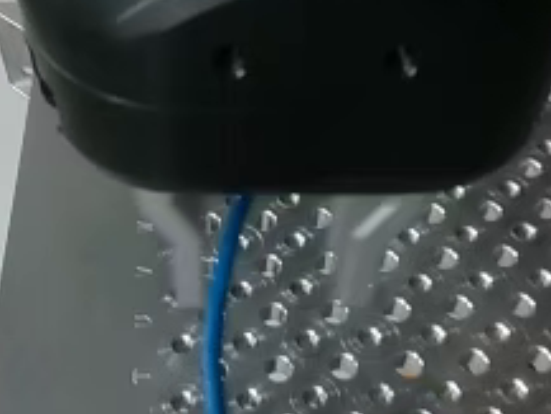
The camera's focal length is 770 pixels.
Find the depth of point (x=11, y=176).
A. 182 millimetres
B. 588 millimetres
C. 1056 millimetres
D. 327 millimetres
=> D
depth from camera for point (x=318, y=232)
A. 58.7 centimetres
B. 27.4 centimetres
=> B
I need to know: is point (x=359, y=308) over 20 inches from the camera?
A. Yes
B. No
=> B
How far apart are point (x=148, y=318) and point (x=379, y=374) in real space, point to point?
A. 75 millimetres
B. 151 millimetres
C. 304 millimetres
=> A
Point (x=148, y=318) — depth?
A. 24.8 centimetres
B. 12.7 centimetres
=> A
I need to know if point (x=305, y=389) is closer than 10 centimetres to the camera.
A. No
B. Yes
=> A
